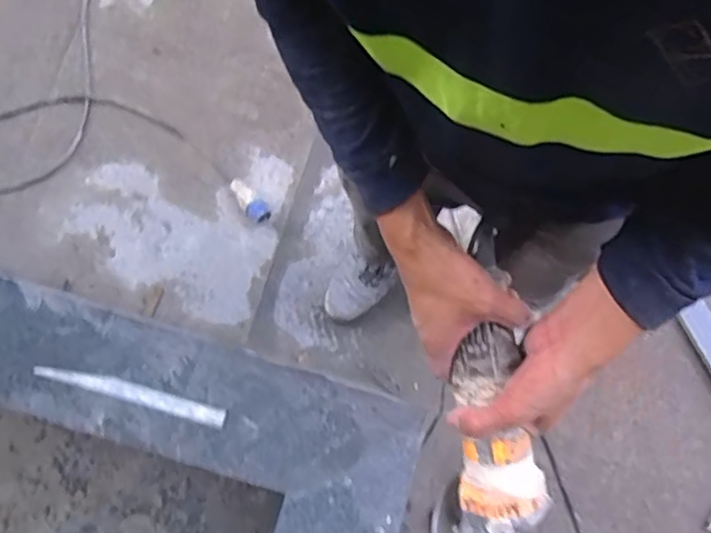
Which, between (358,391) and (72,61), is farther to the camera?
(72,61)

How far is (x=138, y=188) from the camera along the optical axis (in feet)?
4.929

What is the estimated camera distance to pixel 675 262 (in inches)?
17.51

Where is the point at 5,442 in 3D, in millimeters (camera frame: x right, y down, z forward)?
(-857, 432, 1562)

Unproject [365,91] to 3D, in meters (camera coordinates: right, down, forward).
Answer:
(0.007, -0.126, 0.460)

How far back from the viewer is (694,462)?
1491 mm

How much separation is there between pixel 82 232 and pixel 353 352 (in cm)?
68.9

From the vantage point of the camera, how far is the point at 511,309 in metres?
0.515

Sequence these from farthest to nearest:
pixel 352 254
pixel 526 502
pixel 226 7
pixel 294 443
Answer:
pixel 226 7 > pixel 352 254 > pixel 294 443 > pixel 526 502

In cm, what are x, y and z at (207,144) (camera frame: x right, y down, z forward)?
(-35.5, -29.3, 153.0)

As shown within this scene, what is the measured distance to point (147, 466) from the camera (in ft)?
5.179

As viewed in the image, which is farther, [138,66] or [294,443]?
[138,66]

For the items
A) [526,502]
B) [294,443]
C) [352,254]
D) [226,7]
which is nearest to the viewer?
[526,502]

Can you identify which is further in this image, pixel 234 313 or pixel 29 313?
pixel 234 313

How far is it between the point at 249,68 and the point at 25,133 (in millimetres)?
554

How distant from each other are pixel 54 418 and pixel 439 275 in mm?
745

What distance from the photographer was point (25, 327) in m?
0.992

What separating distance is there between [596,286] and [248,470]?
66.3cm

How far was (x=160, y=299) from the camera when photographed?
145.1 cm

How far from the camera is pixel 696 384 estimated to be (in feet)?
5.008

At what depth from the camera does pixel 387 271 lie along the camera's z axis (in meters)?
1.412

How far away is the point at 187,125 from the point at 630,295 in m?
1.273

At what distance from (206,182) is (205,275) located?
0.222 meters
